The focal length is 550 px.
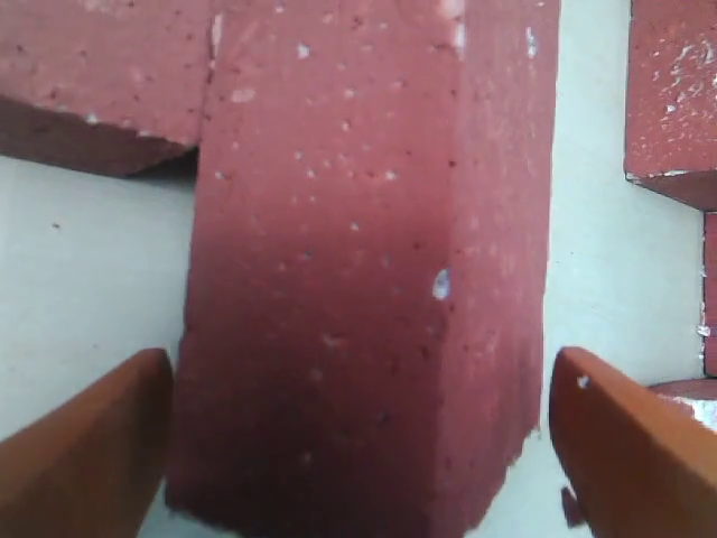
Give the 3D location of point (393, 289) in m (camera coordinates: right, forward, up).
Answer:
(0.006, 0.086, -0.007)

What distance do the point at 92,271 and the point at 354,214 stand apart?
8.2 centimetres

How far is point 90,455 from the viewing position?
83mm

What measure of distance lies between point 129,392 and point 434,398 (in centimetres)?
5.3

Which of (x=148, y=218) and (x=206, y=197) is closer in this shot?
(x=206, y=197)

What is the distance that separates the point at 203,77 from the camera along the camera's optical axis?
10.9 cm

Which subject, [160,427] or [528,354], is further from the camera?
[528,354]

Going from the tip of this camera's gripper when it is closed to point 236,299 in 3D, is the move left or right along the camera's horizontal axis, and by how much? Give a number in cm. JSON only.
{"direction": "left", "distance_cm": 2.3}

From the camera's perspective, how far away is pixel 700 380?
0.385m

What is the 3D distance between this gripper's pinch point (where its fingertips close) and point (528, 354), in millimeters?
54

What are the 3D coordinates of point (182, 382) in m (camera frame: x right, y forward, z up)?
(-0.031, 0.100, -0.025)

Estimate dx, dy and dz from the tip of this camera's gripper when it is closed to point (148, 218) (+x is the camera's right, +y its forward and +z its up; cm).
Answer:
(-5.7, 2.7, 3.9)

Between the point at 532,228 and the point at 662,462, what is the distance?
3.25 inches

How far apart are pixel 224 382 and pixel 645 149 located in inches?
12.59

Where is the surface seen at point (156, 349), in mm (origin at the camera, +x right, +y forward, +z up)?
(-42, 117, -22)

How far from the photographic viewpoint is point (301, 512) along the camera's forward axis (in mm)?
88

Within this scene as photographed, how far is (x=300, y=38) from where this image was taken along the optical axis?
100mm

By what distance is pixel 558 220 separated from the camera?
0.925 feet

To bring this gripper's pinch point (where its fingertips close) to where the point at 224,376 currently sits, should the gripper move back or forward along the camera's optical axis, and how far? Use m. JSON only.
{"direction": "back", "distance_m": 0.023}

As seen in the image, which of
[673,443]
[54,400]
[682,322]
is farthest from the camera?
[682,322]

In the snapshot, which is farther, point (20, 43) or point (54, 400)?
point (54, 400)

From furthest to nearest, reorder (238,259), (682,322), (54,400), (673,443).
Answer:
(682,322), (54,400), (238,259), (673,443)

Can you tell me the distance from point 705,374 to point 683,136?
8.04 inches

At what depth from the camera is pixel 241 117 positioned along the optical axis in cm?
10.3

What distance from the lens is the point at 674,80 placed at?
327 millimetres

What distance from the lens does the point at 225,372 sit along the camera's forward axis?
0.096 m
